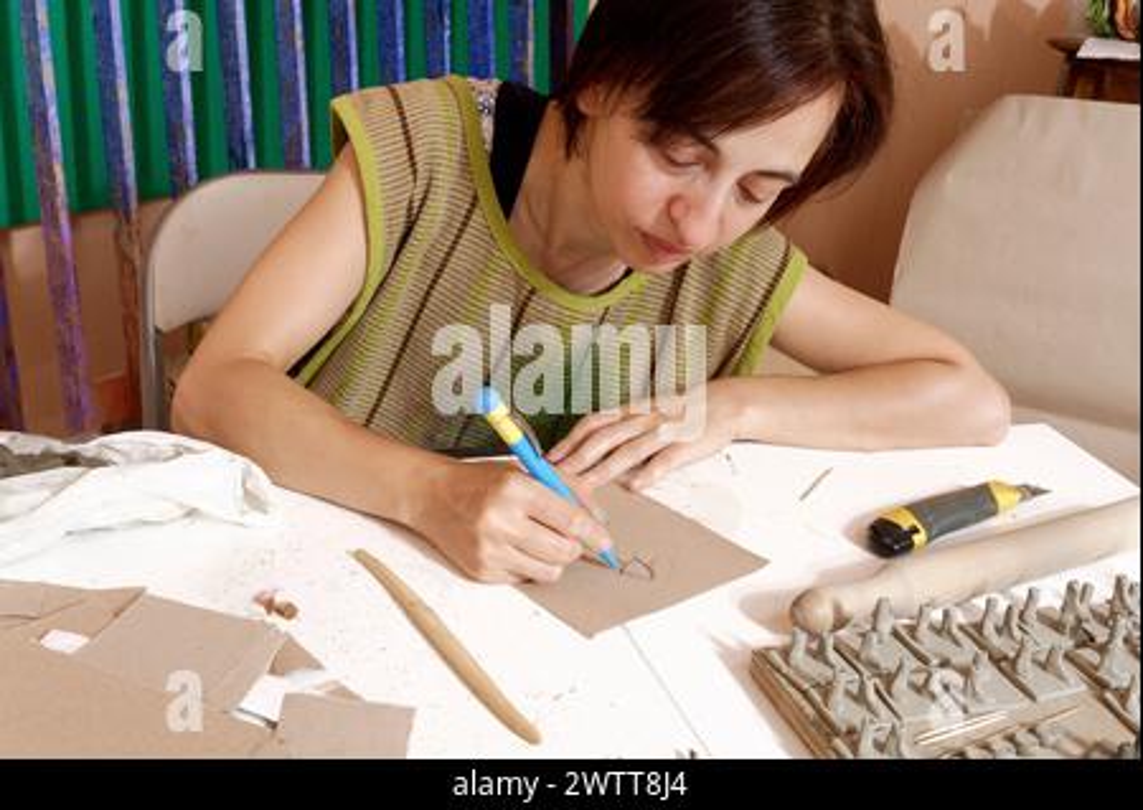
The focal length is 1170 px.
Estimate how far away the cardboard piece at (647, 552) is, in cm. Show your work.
Opposite edges: (600, 488), (732, 582)
True size ≈ 7.4 cm
Apparent size = √((732 − 600)² + (582 − 488)²) = 162 px
Depth = focal length × true size ÷ apparent size = 1170 × 7.4 ÷ 162 = 53.4 cm
